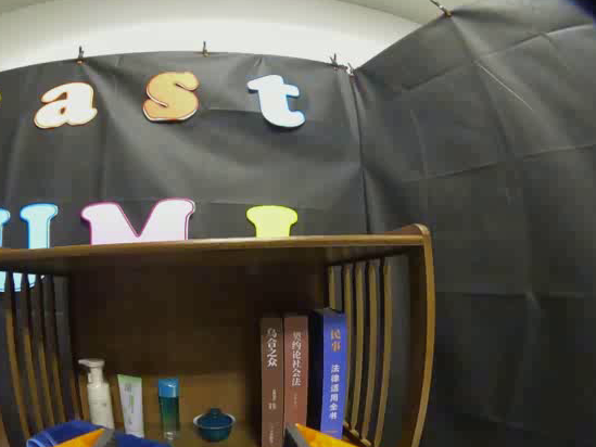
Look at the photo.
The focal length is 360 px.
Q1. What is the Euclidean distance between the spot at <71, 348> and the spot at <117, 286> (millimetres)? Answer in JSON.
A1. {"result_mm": 173}

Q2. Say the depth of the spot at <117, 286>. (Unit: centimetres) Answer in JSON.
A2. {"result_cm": 62.4}

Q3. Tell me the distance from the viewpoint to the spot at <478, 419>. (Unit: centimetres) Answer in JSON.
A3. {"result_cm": 74.4}

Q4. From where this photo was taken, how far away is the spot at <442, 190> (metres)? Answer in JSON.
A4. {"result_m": 1.085}

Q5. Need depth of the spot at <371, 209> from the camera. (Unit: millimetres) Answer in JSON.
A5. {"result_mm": 1338}

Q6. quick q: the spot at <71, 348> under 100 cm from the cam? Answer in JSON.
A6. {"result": true}

